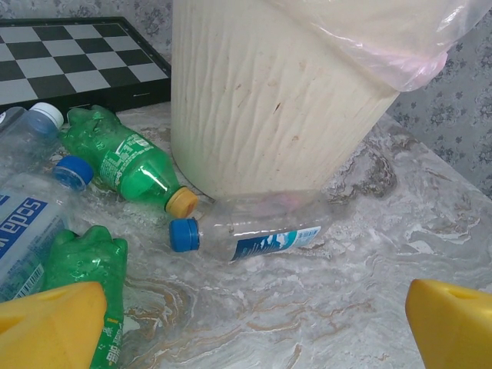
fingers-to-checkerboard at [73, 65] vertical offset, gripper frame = up 4.5 centimetres
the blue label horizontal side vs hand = right
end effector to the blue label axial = 16.5 centimetres
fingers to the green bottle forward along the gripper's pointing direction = 19.6 centimetres
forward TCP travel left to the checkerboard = 33.6 centimetres
